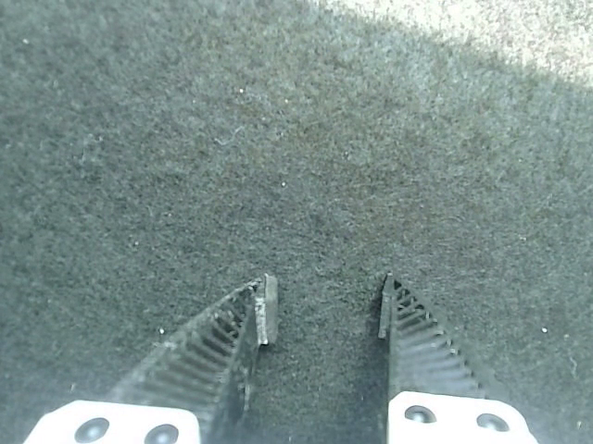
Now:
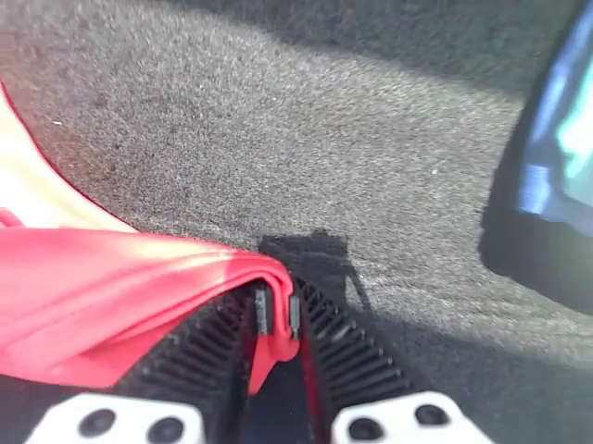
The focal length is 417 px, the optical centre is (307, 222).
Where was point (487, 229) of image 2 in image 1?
out of view
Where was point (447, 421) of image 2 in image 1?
on the gripper
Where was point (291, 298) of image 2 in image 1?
moved
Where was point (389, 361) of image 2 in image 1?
on the gripper
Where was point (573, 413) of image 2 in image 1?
out of view
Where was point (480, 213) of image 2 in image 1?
out of view
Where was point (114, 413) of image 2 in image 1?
on the gripper
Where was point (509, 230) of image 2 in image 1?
out of view
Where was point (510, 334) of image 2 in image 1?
out of view
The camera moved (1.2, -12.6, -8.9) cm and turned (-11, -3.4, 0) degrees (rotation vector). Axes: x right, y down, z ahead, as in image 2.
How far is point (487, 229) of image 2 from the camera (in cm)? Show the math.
Same point in image 1: out of view, so can't triangulate
Estimated depth ~ 18.1 cm
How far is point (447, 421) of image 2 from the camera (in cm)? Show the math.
Same point in image 1: it moves with the camera, so can't triangulate
Estimated depth ~ 7.5 cm
